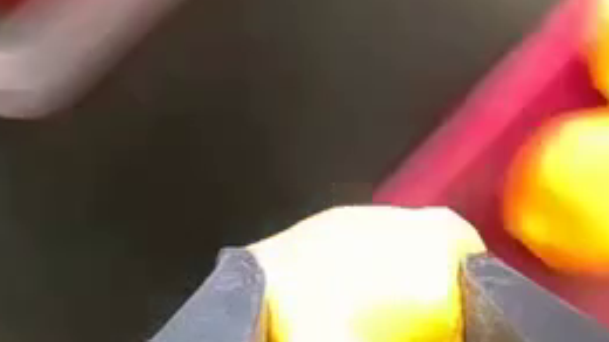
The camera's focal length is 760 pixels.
**Question:** the depth at point (x=345, y=113), in cm? Reply in plain English.
**Answer:** The scene depth at point (x=345, y=113) is 27.8 cm.

**Question:** Hey, which is nearer the camera, point (x=78, y=329) or point (x=368, y=97)? Reply in plain English.
**Answer:** In the comparison between point (x=78, y=329) and point (x=368, y=97), the closer to the camera is point (x=78, y=329).

**Question:** Can you tell me which is farther away, point (x=165, y=90) or point (x=258, y=258)? Reply in plain English.
**Answer:** Given point (x=165, y=90) and point (x=258, y=258), the farther one from the lens is point (x=165, y=90).

**Question:** ok so point (x=488, y=8) and point (x=76, y=139), which one is further away from the camera in this shot
Reply in plain English.
**Answer:** Between point (x=488, y=8) and point (x=76, y=139), the one lying at greater depth is point (x=488, y=8).

